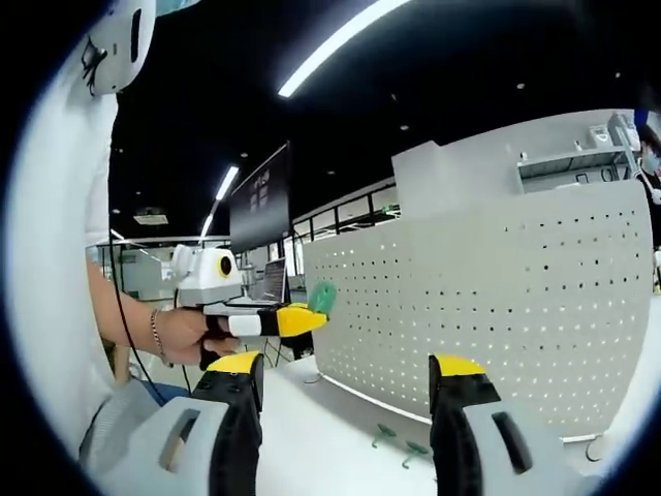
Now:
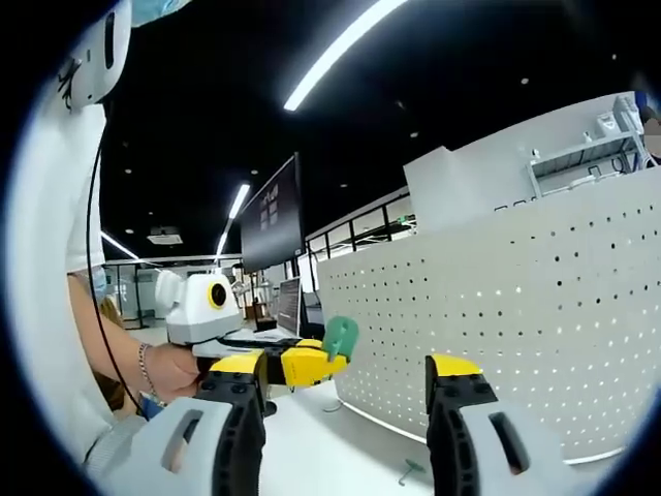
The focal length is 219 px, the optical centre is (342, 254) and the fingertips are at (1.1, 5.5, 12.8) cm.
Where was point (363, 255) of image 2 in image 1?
[349, 237]
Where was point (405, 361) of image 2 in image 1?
[387, 334]
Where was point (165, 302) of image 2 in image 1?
[181, 270]
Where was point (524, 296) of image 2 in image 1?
[505, 278]
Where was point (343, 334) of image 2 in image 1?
[324, 296]
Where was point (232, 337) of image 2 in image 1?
[235, 302]
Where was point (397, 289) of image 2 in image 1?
[381, 268]
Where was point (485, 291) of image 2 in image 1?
[467, 272]
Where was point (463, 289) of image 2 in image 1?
[445, 269]
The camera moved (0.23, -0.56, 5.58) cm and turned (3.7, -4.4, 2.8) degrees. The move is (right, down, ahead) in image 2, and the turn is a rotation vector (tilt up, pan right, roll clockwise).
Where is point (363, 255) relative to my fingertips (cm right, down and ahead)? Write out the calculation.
Match in image 1: (349, 237)
Lens distortion: small
Corrected for the turn = (349, 237) rotated by (-3.7, 4.4, -2.8) degrees = (365, 250)
Disparity in y = 250 - 255 = -5 px, too small to triangulate
Depth by eye ≈ 38.9 cm
Right of the camera = (x - centre x) · depth / focal length = (363 - 342) · 38.9 / 219 = 3.7 cm
Down from the camera = (y - centre y) · depth / focal length = (255 - 254) · 38.9 / 219 = 0.2 cm
From the fingertips = (right, down, depth) - fingertips = (3.7, 0.2, 38.9) - (1.1, 5.5, 12.8) = (2.6, -5.3, 26.1) cm
Is that point where the fingertips would close? no
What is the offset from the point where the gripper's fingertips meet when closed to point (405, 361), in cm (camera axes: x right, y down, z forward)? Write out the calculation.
Match in image 1: (387, 334)
Lens distortion: too large to triangulate
Depth by eye ≈ 31.6 cm
Right of the camera ≈ 10.3 cm
Down from the camera ≈ 17.4 cm
From the fingertips = (right, down, depth) - fingertips = (10.3, 17.4, 31.6) - (1.1, 5.5, 12.8) = (9.2, 11.9, 18.8) cm
Is that point where the fingertips would close? no
